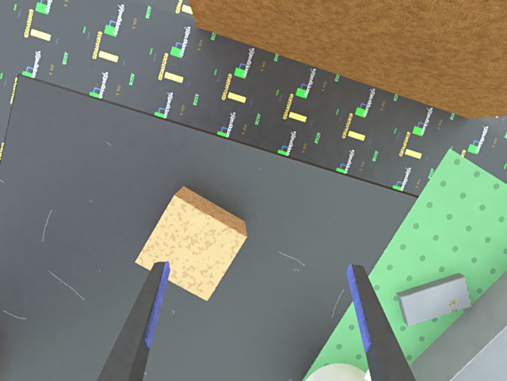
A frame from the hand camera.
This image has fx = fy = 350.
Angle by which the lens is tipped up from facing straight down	9 degrees
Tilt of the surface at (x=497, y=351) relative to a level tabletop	0 degrees
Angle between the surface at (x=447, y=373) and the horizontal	90 degrees
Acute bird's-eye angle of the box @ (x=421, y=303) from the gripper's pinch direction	18 degrees
